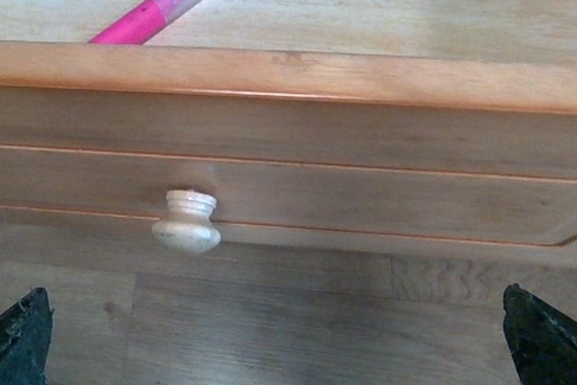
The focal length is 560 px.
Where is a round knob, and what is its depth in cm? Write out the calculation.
Location: (188, 223)
Endpoints: (181, 251), (197, 192)
Apparent span = sqrt((197 - 181)^2 + (251 - 192)^2) = 61 px
Actual span: about 2.1 cm
Distance = focal length * actual span / apparent span = 560 * 2.1 / 61 = 19.3 cm
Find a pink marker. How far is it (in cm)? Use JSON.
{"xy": [149, 11], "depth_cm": 26.4}
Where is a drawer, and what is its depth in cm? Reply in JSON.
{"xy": [402, 85], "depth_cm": 13.0}
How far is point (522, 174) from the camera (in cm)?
15.9
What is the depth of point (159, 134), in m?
0.158
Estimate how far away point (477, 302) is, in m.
0.500
